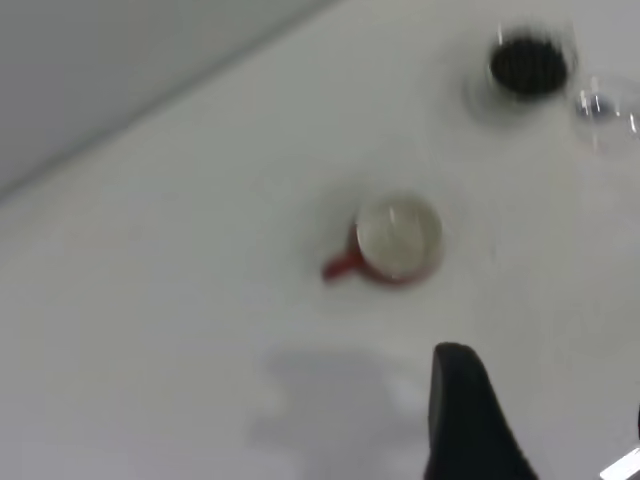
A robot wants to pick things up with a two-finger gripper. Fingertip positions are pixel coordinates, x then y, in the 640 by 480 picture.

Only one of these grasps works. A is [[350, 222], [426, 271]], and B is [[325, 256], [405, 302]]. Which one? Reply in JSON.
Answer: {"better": "A", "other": "slips"}

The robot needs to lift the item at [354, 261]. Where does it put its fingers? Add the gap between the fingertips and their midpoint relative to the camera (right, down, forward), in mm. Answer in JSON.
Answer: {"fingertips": [[350, 224], [427, 272]], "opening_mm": 90, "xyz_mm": [62, 1, 610]}

